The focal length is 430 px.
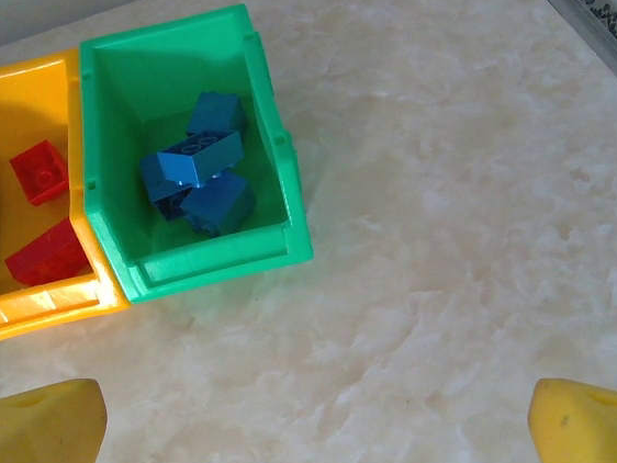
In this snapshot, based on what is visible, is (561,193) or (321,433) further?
(561,193)

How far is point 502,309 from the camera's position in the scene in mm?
279

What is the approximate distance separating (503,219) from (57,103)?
0.343 metres

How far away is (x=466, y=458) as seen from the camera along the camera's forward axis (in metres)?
0.246

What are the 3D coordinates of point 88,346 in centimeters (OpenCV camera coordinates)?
(-15.2, 7.9, 29.7)

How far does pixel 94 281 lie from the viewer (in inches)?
10.40

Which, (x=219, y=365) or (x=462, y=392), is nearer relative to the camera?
(x=462, y=392)

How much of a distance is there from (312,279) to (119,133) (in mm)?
169

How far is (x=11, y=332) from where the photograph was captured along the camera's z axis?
0.897ft

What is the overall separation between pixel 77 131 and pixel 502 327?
298mm

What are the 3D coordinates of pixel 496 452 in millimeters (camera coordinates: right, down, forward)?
(110, 129, 246)

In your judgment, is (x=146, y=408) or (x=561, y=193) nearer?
(x=146, y=408)

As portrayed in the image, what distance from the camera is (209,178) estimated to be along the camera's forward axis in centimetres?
28.1

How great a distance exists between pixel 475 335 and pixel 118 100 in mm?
300

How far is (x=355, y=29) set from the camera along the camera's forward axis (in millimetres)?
395

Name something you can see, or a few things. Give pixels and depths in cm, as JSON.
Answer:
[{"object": "orange bin", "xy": [30, 312], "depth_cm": 27.0}]

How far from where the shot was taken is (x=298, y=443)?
0.259 meters

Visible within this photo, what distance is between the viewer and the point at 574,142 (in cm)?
32.5
